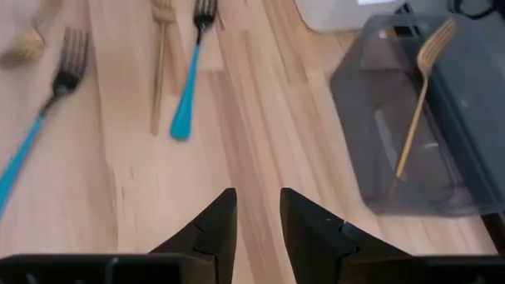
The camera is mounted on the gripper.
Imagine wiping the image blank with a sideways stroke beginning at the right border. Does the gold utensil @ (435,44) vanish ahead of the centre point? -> Yes.
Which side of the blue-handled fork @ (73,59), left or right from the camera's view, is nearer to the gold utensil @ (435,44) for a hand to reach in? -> Right.
